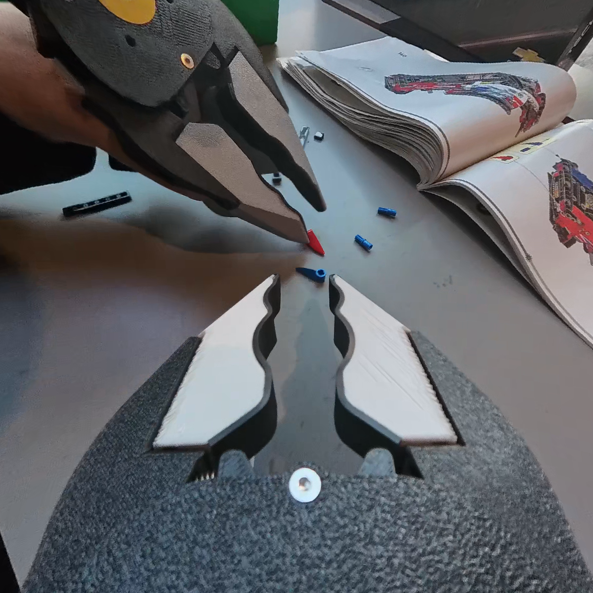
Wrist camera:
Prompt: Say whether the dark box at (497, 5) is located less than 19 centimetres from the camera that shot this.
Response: no

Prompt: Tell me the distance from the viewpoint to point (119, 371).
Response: ~16.6 centimetres

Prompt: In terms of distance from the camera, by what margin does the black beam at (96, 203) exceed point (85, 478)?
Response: ~17.0 centimetres

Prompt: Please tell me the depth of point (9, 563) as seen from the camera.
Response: ~12.6 centimetres

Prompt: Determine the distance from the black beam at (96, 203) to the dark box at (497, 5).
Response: ~52.5 centimetres

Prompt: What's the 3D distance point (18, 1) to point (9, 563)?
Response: ~22.6 centimetres

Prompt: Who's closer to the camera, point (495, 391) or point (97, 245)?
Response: point (495, 391)

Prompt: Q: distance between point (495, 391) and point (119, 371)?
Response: ~22.7 centimetres

